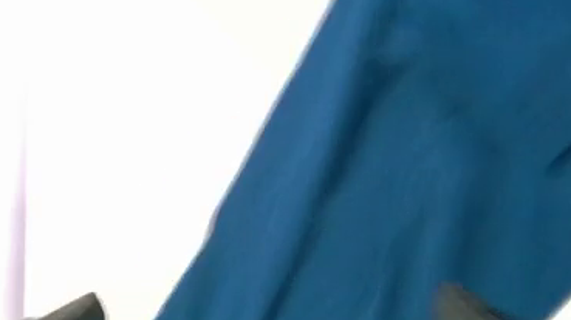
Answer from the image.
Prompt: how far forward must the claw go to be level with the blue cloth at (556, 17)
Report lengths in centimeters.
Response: Something like 17.4 cm.

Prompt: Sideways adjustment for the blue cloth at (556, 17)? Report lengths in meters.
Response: That's 0.129 m right.

